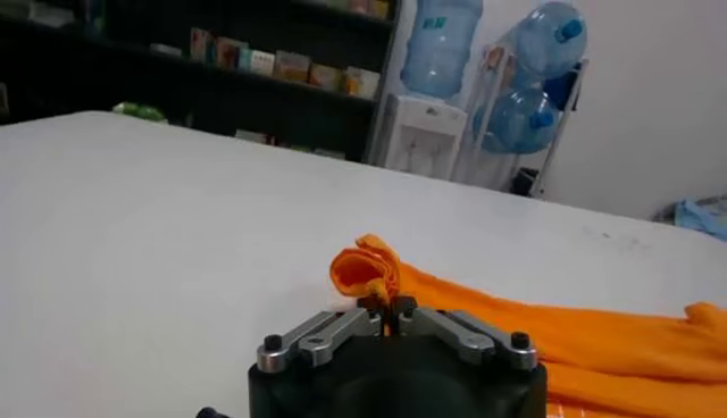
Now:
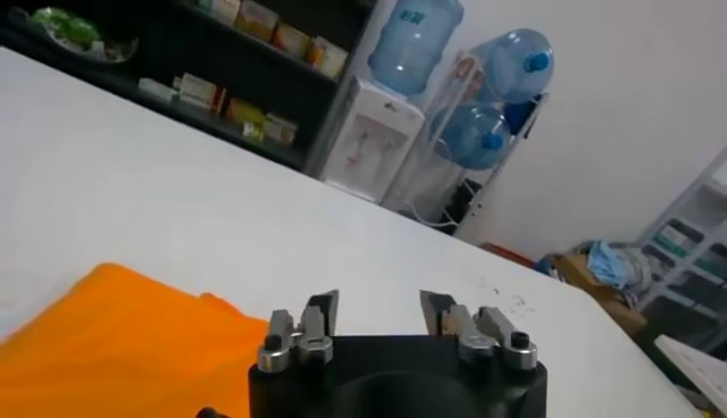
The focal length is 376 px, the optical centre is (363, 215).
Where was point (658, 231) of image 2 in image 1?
out of view
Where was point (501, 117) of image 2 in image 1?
[544, 95]
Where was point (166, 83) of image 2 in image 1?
hidden
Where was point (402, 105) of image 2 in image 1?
[442, 107]
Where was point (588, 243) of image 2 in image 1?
[671, 206]
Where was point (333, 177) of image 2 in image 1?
hidden
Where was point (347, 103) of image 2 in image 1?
[389, 120]
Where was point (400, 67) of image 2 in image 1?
[433, 72]
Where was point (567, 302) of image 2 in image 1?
[682, 241]
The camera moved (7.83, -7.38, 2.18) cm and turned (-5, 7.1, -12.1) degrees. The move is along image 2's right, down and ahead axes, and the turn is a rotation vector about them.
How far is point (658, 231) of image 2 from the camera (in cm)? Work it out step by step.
Match in image 1: out of view, so can't triangulate
Depth by eye ~ 227.1 cm
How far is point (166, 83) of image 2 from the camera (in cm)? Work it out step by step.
Match in image 1: hidden, so can't triangulate
Depth by eye ~ 165.9 cm
